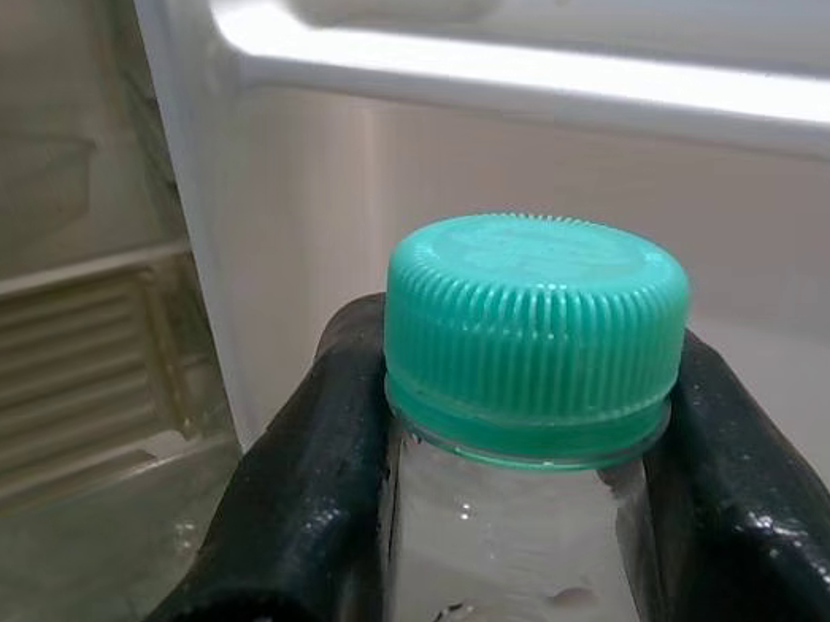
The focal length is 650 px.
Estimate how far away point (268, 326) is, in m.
0.241
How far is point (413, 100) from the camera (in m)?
0.169
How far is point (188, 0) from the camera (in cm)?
16.4
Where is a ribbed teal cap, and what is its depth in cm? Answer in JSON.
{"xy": [535, 330], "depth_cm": 5.8}
